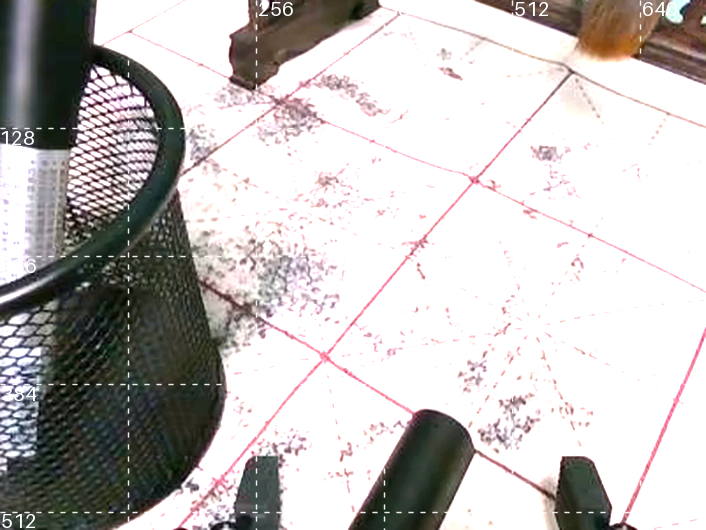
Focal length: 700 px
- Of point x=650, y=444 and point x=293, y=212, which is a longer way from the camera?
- point x=293, y=212
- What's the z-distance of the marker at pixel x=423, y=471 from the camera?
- 0.180 meters
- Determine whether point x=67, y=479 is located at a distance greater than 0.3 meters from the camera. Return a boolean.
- false
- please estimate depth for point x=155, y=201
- 0.134 meters
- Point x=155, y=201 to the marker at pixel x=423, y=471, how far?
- 0.098 meters
